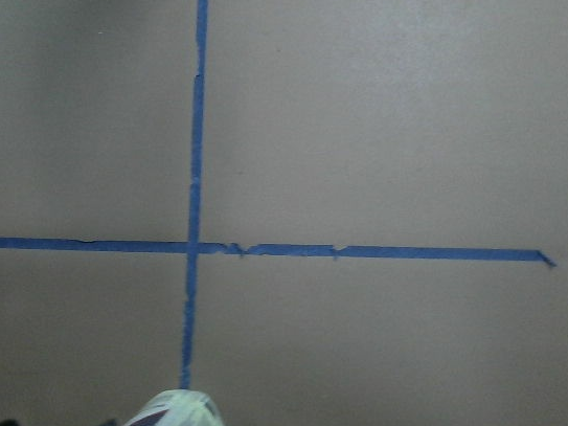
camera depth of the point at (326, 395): 41.4 cm.
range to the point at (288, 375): 41.6 cm.
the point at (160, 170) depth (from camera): 43.9 cm.
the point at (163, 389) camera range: 41.4 cm.
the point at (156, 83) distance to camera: 44.9 cm.
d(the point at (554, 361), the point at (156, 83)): 43.0 cm.
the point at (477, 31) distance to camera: 45.6 cm.
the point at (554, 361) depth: 41.8 cm.
